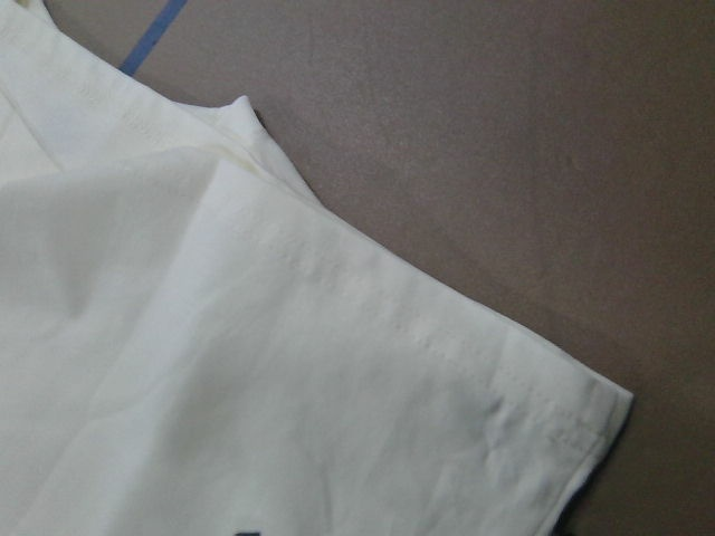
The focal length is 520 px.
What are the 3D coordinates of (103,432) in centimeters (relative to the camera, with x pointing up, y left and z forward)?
(-6.2, 9.6, 19.3)

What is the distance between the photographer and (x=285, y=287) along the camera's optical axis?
175mm

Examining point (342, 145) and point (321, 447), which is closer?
point (321, 447)

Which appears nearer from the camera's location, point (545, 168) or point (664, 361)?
point (664, 361)

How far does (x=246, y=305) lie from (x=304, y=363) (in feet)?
0.09

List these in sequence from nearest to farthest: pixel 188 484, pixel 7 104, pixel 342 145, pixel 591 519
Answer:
1. pixel 591 519
2. pixel 188 484
3. pixel 342 145
4. pixel 7 104

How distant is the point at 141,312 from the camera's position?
200 mm

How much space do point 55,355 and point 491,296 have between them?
0.17 metres

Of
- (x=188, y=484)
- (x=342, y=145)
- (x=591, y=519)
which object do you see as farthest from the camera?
(x=342, y=145)

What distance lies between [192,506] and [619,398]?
13.6 centimetres

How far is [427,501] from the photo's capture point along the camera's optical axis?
0.502 feet

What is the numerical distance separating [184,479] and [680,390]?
15.4cm

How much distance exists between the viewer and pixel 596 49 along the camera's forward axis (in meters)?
0.17

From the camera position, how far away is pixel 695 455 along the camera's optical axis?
0.14 metres

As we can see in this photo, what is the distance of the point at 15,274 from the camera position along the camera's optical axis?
217mm

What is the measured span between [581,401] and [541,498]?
30 millimetres

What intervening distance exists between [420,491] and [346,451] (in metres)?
0.03

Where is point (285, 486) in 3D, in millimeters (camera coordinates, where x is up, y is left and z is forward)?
(-69, 23, 162)

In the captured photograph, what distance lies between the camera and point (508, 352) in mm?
155

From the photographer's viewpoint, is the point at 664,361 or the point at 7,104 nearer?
the point at 664,361

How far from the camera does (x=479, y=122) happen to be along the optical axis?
0.18 meters

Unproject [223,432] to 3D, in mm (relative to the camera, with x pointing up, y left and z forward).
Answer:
(-55, 45, 171)

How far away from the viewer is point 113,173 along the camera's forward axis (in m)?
0.20
